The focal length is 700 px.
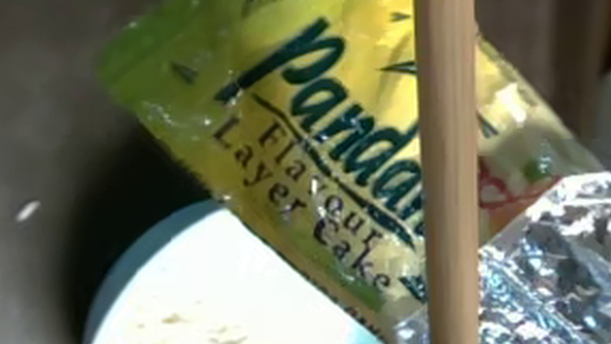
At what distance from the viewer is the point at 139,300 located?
22.2 cm

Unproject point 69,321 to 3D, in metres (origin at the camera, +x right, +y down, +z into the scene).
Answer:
(-0.070, 0.046, 0.224)

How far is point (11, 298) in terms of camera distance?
21.5 cm

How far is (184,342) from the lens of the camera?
0.753ft

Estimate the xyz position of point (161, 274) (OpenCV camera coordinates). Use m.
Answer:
(-0.043, 0.032, 0.224)

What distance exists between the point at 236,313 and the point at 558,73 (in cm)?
17.1

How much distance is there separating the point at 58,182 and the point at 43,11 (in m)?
0.046

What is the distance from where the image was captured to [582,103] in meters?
0.303

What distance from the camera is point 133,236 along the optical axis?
8.95 inches

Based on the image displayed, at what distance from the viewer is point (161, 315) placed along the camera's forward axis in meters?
0.226

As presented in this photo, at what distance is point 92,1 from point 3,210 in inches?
2.47

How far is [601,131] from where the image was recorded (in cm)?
31.3

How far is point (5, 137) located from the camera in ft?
0.683

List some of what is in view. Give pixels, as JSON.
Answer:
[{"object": "yellow-green wrapper", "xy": [330, 101]}, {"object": "wooden chopstick", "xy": [445, 186]}]

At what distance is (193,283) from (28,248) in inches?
1.82

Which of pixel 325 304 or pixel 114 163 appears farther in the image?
pixel 325 304
